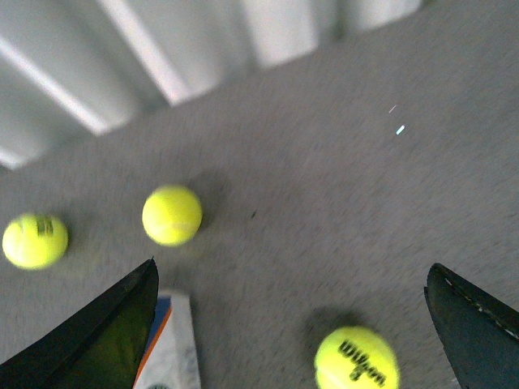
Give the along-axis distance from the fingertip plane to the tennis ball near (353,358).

Roughly 7.9 cm

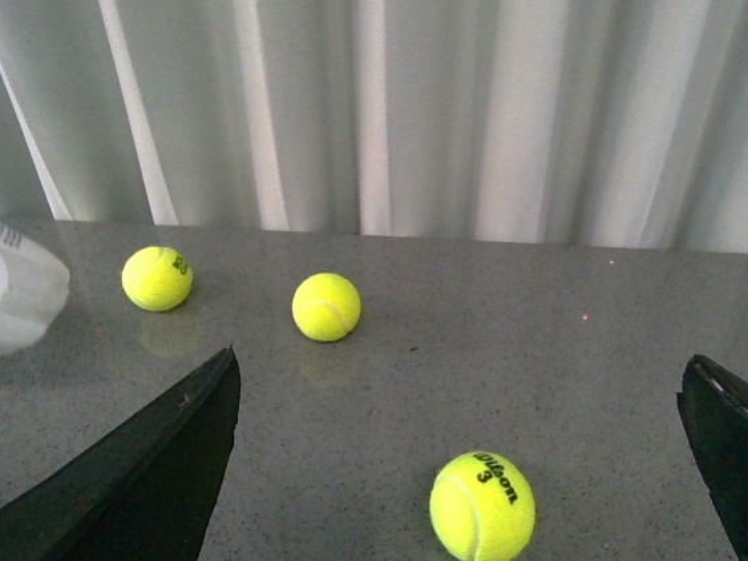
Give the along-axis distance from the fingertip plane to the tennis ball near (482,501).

Roughly 12.3 cm

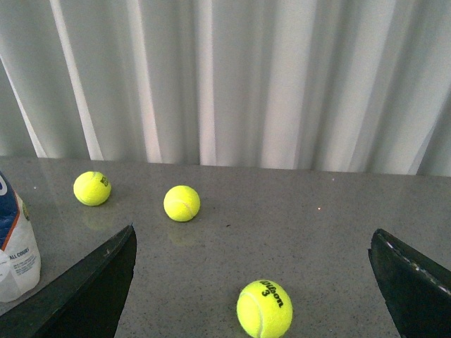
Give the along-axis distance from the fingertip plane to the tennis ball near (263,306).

Roughly 12.3 cm

